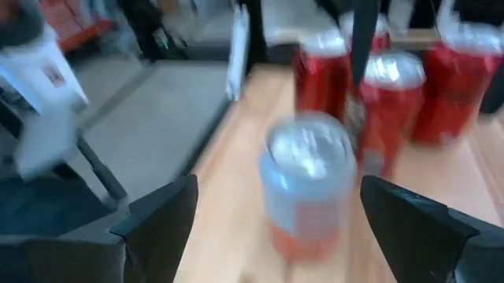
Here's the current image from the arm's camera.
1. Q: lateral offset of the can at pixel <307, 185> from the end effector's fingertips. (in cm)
Looks like 1.9 centimeters to the right.
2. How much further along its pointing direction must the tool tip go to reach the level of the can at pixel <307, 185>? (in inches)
1.4 inches in the pointing direction.
